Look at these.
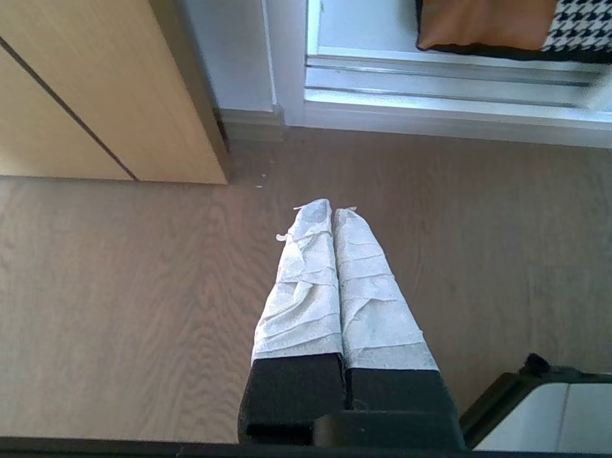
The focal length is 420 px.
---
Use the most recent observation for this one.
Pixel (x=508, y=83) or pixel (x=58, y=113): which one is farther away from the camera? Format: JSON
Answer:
{"estimate": "pixel (x=508, y=83)"}
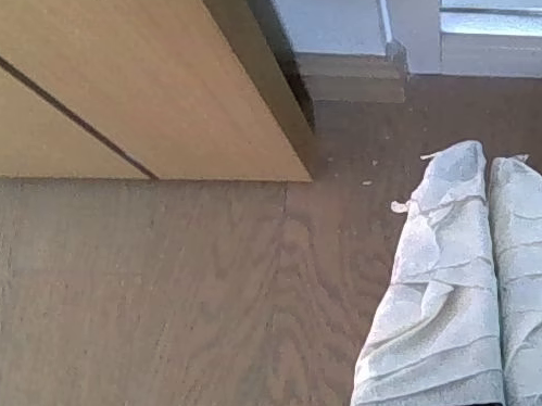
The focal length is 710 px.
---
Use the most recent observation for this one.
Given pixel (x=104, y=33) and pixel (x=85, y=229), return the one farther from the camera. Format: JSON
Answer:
{"estimate": "pixel (x=85, y=229)"}
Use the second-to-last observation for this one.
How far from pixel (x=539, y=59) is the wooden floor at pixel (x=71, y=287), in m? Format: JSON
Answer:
{"estimate_m": 0.845}
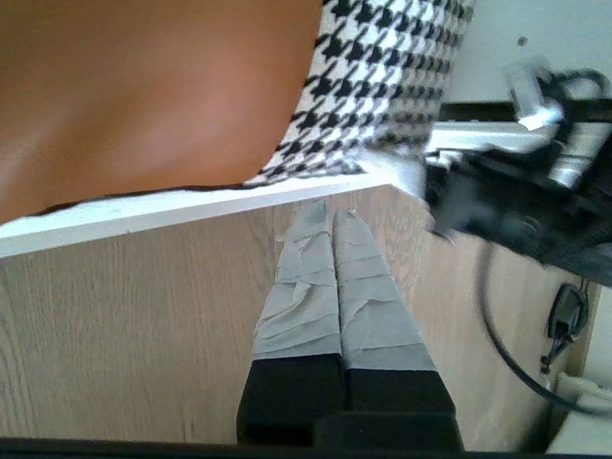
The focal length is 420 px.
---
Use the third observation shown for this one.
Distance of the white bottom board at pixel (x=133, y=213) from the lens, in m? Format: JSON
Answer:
{"estimate_m": 0.329}
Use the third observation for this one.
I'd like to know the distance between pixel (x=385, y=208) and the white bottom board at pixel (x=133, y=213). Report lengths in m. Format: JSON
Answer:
{"estimate_m": 0.518}
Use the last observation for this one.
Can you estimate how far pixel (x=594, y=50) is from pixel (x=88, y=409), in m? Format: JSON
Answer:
{"estimate_m": 0.664}
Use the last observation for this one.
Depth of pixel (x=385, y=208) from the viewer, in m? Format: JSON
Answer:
{"estimate_m": 0.761}
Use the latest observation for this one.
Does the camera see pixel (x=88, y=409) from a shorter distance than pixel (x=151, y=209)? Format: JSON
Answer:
{"estimate": false}
